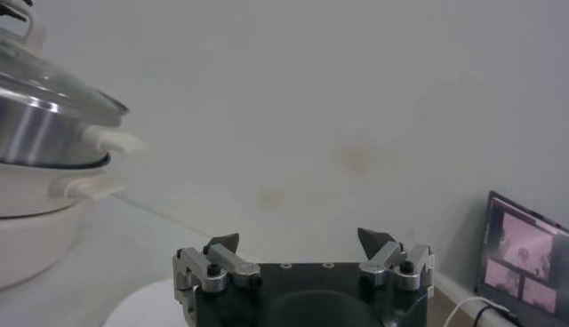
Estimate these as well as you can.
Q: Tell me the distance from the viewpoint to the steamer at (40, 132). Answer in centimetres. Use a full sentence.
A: The steamer at (40, 132) has a depth from the camera of 26.8 centimetres.
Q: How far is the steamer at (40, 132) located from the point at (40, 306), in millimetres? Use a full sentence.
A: Between the steamer at (40, 132) and the point at (40, 306), the distance is 192 millimetres.
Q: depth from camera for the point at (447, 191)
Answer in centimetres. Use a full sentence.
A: The point at (447, 191) is at a depth of 75.9 centimetres.
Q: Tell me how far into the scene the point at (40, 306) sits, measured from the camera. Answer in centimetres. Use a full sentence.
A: The distance between the lens and the point at (40, 306) is 31.4 centimetres.
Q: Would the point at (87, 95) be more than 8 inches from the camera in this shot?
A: Yes.
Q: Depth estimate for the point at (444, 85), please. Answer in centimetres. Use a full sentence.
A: The point at (444, 85) has a depth from the camera of 71.8 centimetres.
